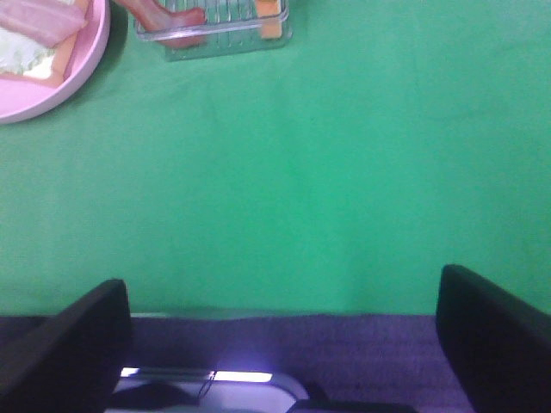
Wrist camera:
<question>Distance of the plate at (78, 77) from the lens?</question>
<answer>about 39.0cm</answer>
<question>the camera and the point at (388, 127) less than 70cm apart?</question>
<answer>yes</answer>
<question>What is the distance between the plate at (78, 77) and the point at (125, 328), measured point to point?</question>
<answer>about 33.6cm</answer>
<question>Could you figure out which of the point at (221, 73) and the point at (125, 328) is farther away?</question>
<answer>the point at (221, 73)</answer>
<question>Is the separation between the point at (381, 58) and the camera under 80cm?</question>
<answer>yes</answer>
